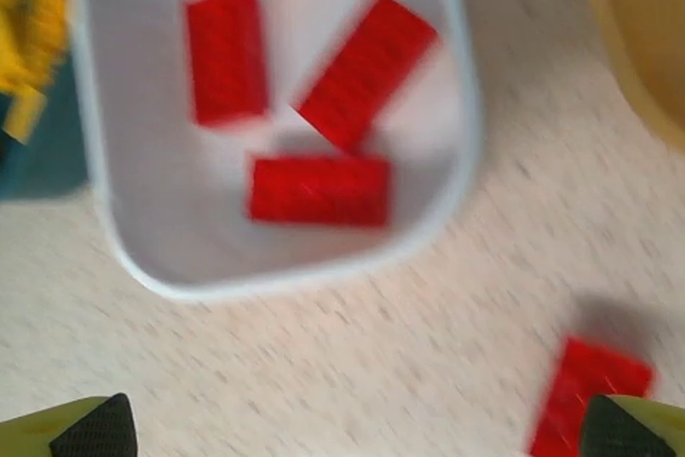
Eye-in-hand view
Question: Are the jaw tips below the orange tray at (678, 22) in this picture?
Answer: yes

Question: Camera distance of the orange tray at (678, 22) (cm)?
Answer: 20.6 centimetres

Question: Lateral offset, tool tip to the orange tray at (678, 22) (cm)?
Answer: 11.9 centimetres to the right

